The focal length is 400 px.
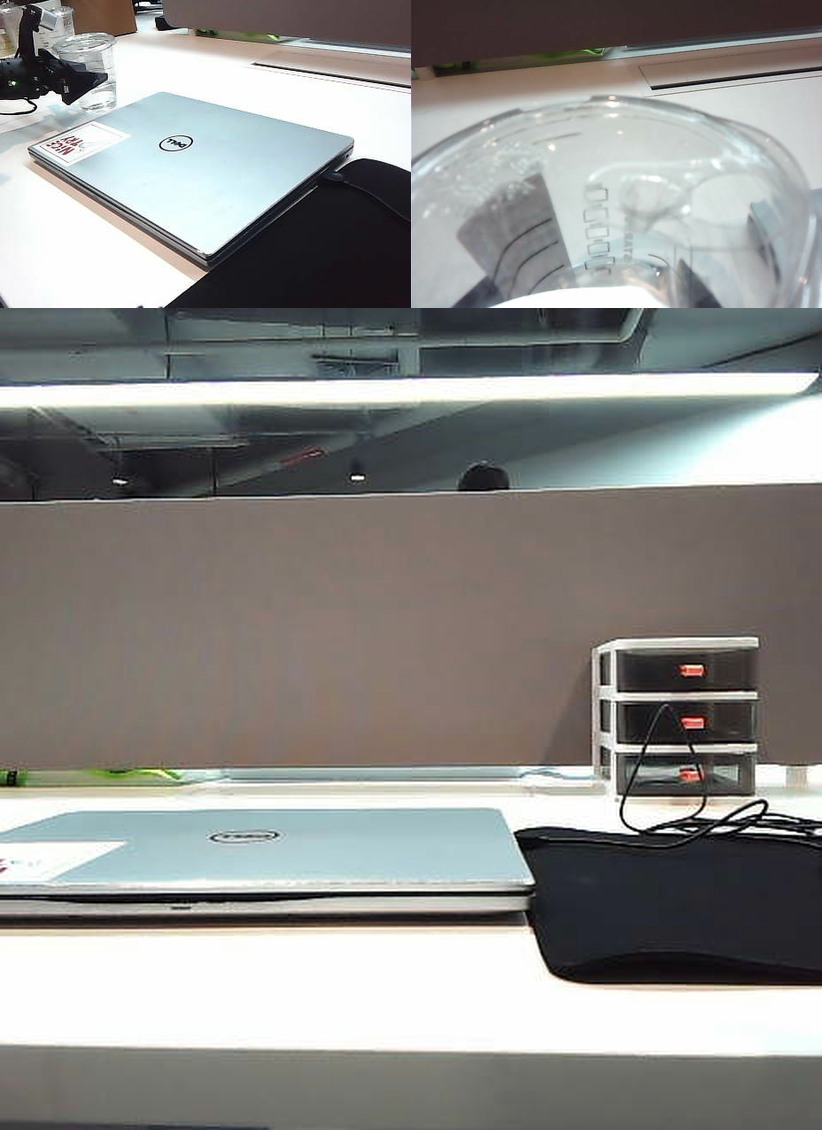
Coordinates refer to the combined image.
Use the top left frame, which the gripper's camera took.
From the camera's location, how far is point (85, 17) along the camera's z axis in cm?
109.3

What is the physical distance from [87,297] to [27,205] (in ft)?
0.549

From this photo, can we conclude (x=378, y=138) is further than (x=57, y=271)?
Yes

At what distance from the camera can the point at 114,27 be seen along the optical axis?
114.6 centimetres

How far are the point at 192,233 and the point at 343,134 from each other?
0.833 ft

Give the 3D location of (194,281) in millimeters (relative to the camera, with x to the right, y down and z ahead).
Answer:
(-8, 97, 301)

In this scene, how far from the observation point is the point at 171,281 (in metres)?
0.305

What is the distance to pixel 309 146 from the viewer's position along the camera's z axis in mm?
425

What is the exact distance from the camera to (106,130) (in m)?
0.522

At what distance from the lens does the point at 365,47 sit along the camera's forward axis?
2.553 feet

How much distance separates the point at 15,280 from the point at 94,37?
16.32 inches

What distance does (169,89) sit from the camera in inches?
27.65

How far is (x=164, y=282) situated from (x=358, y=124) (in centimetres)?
32.5

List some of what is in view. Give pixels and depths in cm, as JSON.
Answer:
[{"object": "cup", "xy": [90, 66], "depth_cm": 60.1}]

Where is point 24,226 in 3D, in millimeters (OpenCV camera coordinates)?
(-178, 71, 389)

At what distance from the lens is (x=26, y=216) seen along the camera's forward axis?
402 millimetres

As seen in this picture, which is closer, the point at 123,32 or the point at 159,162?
the point at 159,162

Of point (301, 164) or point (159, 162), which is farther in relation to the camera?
point (159, 162)
